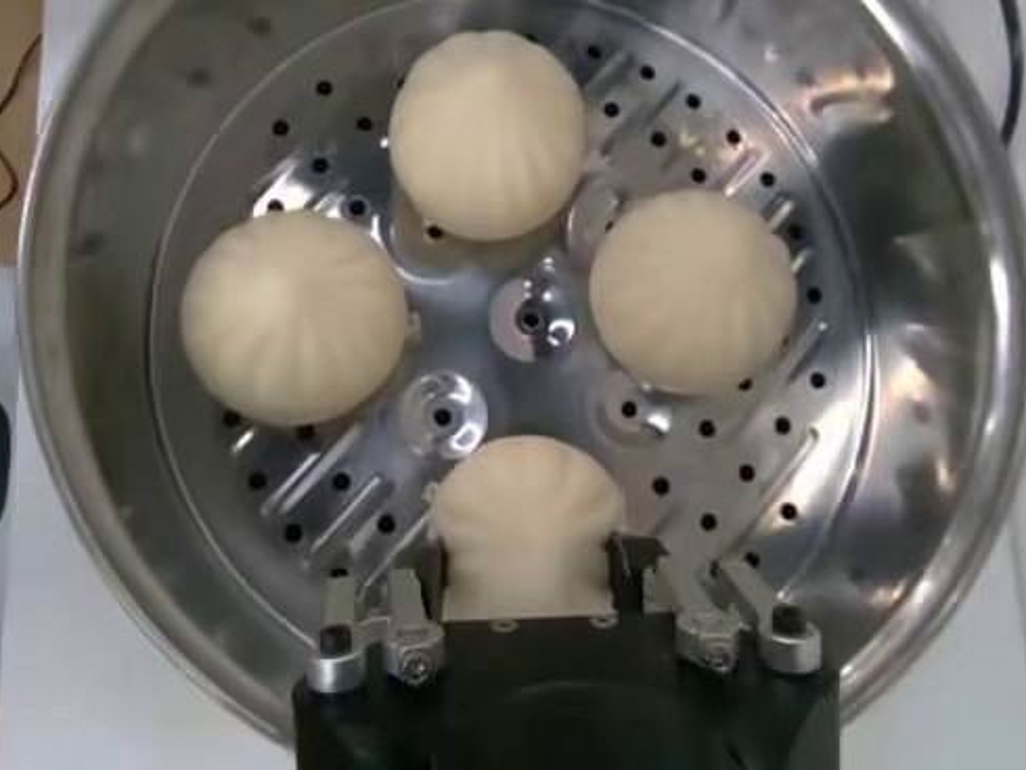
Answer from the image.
Input: narrower than 30mm, the pale cream round steamed bun at column 294, row 310?
(A) Yes
(B) No
Output: B
